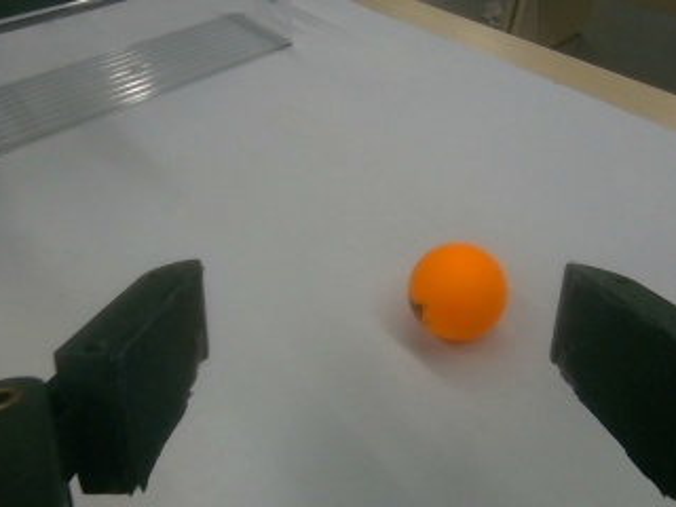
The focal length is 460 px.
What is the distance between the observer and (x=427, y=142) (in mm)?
302

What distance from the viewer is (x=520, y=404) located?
0.603 ft

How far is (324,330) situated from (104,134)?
21.7 cm

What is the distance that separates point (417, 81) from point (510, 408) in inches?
10.33

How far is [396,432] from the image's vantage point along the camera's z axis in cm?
17.7

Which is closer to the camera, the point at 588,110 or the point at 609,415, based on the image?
the point at 609,415

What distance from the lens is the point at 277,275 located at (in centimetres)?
22.8

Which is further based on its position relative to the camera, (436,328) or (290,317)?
(290,317)

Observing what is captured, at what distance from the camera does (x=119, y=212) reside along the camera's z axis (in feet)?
0.848

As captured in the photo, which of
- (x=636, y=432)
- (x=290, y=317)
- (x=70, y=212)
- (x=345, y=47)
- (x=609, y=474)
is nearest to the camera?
(x=636, y=432)

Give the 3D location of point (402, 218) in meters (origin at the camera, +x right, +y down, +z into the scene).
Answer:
(0.036, -0.019, 0.255)

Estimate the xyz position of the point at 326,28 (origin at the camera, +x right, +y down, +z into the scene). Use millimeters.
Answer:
(-11, -208, 422)

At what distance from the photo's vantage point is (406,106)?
0.332 metres

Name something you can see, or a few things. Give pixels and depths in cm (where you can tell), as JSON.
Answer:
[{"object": "clear tray", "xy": [102, 72]}, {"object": "orange ball", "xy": [457, 292], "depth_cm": 18.0}]

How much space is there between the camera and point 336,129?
1.023 ft

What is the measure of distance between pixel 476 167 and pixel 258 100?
0.165m

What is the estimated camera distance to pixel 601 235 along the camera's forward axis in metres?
0.245

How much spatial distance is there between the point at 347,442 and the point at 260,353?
0.053 metres
